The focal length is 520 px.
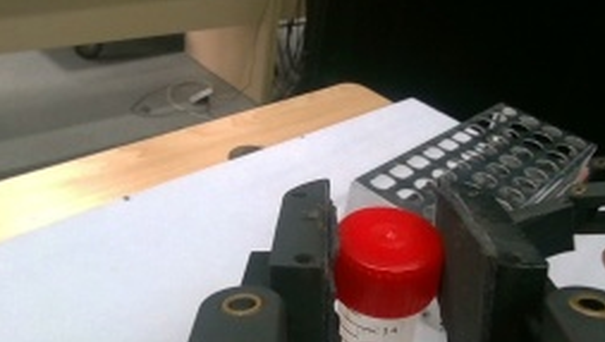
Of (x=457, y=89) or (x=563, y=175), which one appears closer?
(x=563, y=175)

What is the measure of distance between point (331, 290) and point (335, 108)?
60.4cm

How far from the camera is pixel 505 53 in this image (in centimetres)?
118.3

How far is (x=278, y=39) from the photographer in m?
1.98

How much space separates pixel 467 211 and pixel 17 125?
1955 mm

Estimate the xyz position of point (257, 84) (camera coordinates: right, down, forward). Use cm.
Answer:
(-17.3, -33.0, 206.9)

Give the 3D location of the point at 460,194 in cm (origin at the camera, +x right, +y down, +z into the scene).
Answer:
(3.0, 0.5, 9.8)

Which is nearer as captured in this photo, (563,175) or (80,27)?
(563,175)

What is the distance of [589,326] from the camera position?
0.06 m

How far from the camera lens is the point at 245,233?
0.42 metres

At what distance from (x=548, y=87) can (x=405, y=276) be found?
1.17 meters

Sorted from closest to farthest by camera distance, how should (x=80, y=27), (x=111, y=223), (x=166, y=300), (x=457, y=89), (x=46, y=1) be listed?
1. (x=166, y=300)
2. (x=111, y=223)
3. (x=457, y=89)
4. (x=46, y=1)
5. (x=80, y=27)

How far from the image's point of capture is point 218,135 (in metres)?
0.58

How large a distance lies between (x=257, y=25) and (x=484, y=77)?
953 millimetres

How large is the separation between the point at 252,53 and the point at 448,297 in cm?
200.7

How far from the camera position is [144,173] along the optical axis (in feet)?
1.66

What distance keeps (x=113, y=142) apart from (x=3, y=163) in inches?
12.78

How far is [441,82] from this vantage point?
4.429ft

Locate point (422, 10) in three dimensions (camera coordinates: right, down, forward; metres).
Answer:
(0.304, -0.403, 1.339)

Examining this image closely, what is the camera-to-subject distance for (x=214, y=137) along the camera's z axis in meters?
0.58

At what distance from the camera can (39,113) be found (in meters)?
1.86

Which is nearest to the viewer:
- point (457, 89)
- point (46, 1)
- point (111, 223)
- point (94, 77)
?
point (111, 223)

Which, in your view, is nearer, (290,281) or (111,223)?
(290,281)
